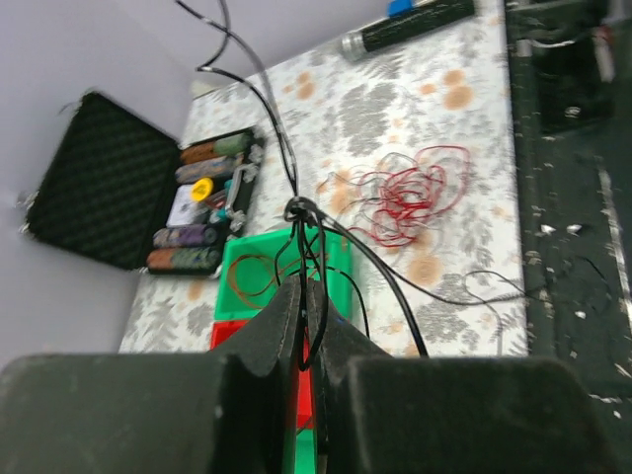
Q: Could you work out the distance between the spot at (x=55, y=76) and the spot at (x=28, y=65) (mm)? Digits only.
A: 44
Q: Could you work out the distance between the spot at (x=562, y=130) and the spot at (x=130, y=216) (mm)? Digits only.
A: 717
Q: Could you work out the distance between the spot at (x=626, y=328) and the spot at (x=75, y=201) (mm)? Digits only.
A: 788
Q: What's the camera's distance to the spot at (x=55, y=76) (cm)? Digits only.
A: 70.9
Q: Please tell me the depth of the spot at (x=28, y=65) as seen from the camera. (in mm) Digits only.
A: 671
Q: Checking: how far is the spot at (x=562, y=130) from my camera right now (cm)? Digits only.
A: 45.6
